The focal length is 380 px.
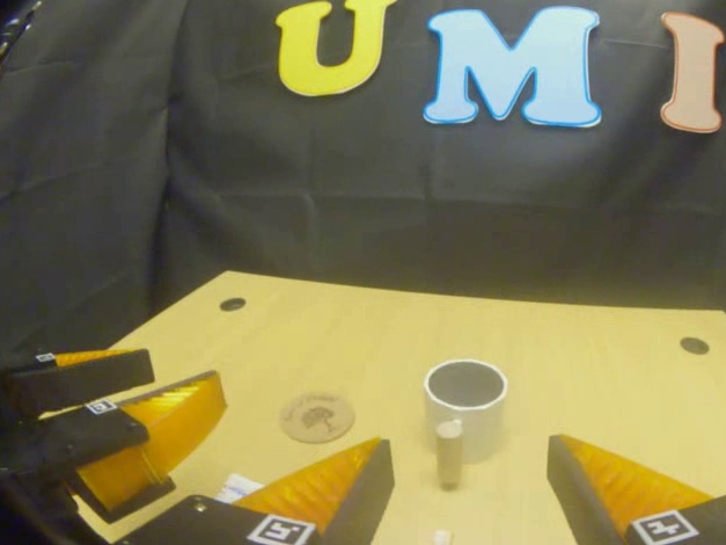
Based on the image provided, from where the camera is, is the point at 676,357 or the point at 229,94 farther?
the point at 229,94

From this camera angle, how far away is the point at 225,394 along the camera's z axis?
439 millimetres

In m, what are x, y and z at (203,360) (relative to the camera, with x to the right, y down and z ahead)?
(-0.246, 0.137, 0.520)

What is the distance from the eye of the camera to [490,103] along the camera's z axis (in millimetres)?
619

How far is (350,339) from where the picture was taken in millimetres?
551

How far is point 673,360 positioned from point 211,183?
3.784 ft

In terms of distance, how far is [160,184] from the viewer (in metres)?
1.04

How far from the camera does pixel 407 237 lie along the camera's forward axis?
79.9 centimetres

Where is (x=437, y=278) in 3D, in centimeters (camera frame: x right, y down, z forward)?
(15.7, 1.4, 80.0)

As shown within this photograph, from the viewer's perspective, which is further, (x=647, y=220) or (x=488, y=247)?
(x=488, y=247)

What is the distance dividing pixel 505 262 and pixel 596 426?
462 millimetres

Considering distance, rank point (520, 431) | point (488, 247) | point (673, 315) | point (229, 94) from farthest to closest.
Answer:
point (229, 94), point (488, 247), point (673, 315), point (520, 431)

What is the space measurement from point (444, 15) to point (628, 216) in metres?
0.58

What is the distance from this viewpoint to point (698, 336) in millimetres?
416

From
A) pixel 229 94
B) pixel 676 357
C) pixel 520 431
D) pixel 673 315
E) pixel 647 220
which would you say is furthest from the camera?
pixel 229 94

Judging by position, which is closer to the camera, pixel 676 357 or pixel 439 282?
pixel 676 357

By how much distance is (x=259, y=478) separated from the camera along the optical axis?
306 mm

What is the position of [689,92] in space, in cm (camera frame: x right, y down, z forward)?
(53.5, -39.0, 41.6)

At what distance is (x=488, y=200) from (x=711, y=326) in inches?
19.57

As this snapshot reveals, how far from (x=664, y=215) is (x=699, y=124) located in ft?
0.71

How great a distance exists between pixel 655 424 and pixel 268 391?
45.3 cm

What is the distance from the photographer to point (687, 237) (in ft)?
1.72

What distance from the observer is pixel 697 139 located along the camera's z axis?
44.8 centimetres
